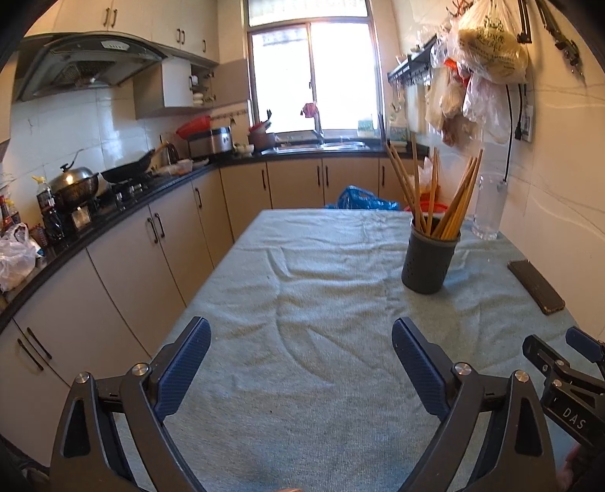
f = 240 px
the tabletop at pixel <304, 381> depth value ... 23 cm
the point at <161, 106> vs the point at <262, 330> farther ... the point at <161, 106>
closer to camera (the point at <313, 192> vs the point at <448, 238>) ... the point at <448, 238>
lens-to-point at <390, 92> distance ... 156 cm
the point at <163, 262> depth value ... 102 cm
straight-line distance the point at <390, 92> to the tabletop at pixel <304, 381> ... 209 cm
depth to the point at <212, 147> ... 146 cm
